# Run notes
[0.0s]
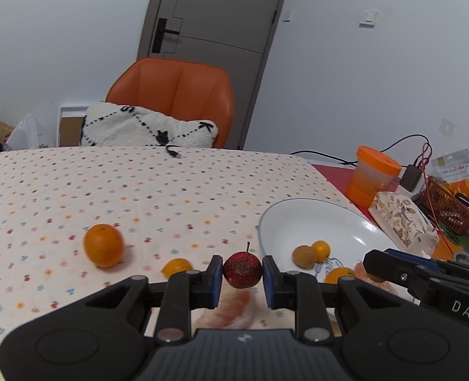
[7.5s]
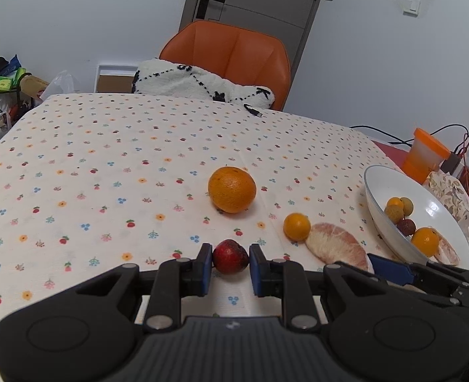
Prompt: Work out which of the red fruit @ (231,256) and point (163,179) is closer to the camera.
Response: That's the red fruit @ (231,256).

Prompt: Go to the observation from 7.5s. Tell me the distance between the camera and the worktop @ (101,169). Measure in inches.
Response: Looks like 8.7 inches.

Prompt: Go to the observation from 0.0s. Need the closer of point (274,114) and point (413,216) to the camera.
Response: Closer: point (413,216)

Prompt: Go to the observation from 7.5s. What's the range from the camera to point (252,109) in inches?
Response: Roughly 17.6 inches.

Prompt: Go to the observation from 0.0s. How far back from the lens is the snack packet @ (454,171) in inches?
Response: Depth: 21.3 inches.

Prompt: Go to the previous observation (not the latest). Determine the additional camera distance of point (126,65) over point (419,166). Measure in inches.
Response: That's about 31.3 inches.

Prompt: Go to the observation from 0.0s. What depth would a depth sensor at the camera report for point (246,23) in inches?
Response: Point (246,23) sits about 56.4 inches away.

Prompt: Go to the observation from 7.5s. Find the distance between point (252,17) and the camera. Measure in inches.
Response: Depth: 52.2 inches.

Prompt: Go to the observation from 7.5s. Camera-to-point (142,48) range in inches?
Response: 50.8 inches from the camera.

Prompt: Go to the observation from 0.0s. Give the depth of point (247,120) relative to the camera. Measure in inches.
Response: About 73.1 inches from the camera.

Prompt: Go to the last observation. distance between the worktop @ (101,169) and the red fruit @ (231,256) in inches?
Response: Looks like 6.4 inches.

